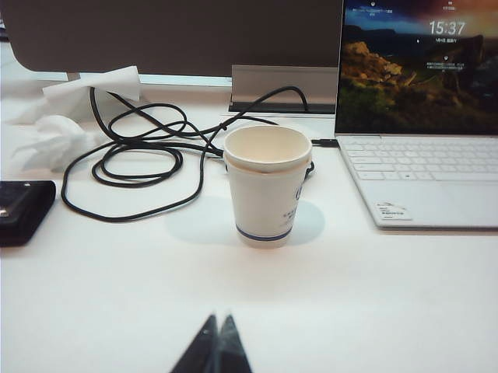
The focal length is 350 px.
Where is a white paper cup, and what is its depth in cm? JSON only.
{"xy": [270, 200], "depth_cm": 28.6}
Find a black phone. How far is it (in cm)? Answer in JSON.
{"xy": [26, 201], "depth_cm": 33.7}
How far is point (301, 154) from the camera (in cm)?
29.9
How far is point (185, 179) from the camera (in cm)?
42.2
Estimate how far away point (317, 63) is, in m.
0.683
